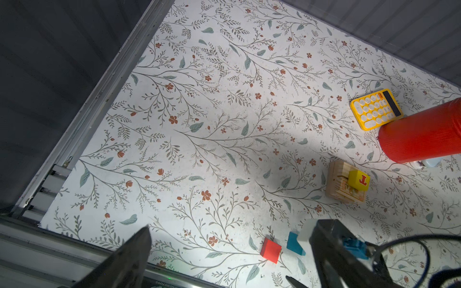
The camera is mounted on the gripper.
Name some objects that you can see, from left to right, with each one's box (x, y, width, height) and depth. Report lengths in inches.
- red cube: [260, 238, 22, 26]; 12.0 in
- yellow cube: [348, 170, 22, 21]; 12.6 in
- yellow calculator: [350, 89, 53, 42]; 17.4 in

